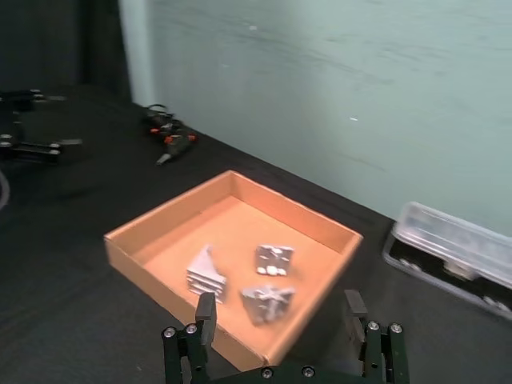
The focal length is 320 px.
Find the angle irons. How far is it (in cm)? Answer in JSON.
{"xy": [274, 261], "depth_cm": 33.7}
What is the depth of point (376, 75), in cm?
66.0
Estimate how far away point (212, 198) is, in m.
0.437
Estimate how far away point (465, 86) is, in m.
0.576
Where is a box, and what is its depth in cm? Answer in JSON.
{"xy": [151, 232], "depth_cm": 36.0}
